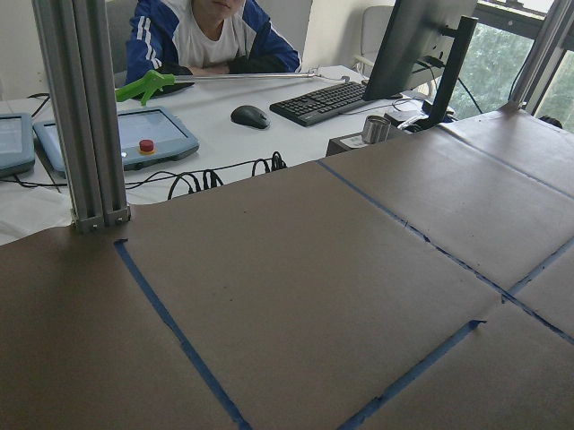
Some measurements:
The estimated depth of the spot at (442, 305) from the camera is 54 centimeters.
The distance from the camera to the seated operator at (210, 36) is 135 centimeters.
The distance from the camera to the aluminium post at (84, 116) is 45 centimeters.
